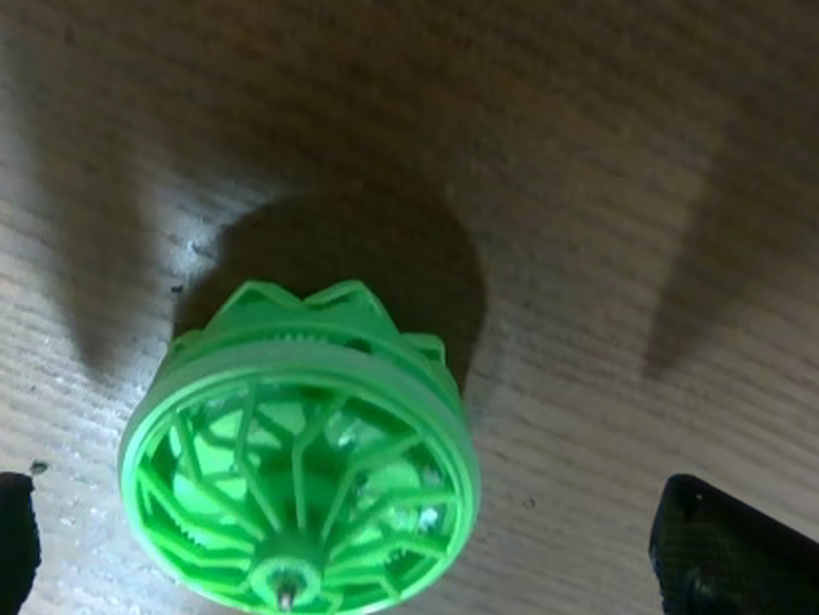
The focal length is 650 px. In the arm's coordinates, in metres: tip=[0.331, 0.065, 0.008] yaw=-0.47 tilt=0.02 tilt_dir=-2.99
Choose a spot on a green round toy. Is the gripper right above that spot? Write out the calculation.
Green round toy: at (301, 476)
Going straight down, the gripper lands at: (328, 510)
Offset right in the picture ≈ -0.003 m
Offset up in the picture ≈ 0.014 m
Picture right, in the arm's axes = (cos(yaw), sin(yaw)) = (cos(-0.47), sin(-0.47)) = (0.892, -0.453)
Picture up, in the arm's axes = (-sin(yaw), cos(yaw)) = (0.453, 0.892)
Move = offset right × picture right + offset up × picture up = -0.003 × (0.892, -0.453) + 0.014 × (0.453, 0.892) = (0.004, 0.014) m
Goal = tip + move = (0.331, 0.065) + (0.004, 0.014) = (0.335, 0.079) m
Distance to move = √(0.004² + 0.014²) = 0.015 m
Lined up (within 0.02 m)? 0.015 < 0.02, so yes
